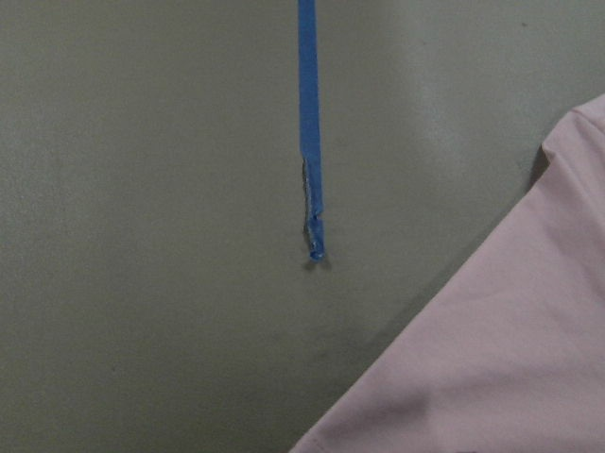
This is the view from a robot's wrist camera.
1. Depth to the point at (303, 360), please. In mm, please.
About 177 mm
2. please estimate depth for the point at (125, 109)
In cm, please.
About 22.8 cm
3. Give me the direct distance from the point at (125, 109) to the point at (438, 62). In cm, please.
About 16.7 cm
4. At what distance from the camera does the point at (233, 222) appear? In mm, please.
About 201 mm
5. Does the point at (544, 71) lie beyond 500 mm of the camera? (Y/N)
N
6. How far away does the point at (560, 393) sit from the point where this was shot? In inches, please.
About 6.7 in
